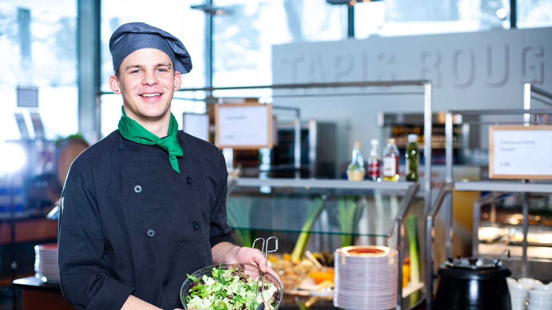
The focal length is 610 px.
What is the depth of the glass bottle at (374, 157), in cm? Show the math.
Opposite edges: (374, 138), (374, 180)
Physical size ≈ 23.5 cm
Size in pixels = 180 - 138 = 42 px
Distance from the camera = focal length * physical size / size in pixels = 610 * 23.5 / 42 = 341.3 cm
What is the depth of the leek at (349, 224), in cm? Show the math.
Opposite edges: (349, 196), (350, 245)
Physical size ≈ 24.3 cm
Size in pixels = sqrt((350 - 349)^2 + (245 - 196)^2) = 49 px
Distance from the camera = focal length * physical size / size in pixels = 610 * 24.3 / 49 = 302.5 cm
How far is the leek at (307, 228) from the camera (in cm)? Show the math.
Opposite edges: (321, 196), (293, 261)
Physical size ≈ 35.9 cm
Size in pixels = sqrt((321 - 293)^2 + (261 - 196)^2) = 71 px
Distance from the camera = focal length * physical size / size in pixels = 610 * 35.9 / 71 = 308.4 cm
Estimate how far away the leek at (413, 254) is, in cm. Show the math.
Opposite edges: (410, 214), (415, 284)
Physical size ≈ 35.0 cm
Size in pixels = sqrt((415 - 410)^2 + (284 - 214)^2) = 70 px
Distance from the camera = focal length * physical size / size in pixels = 610 * 35.0 / 70 = 305.0 cm
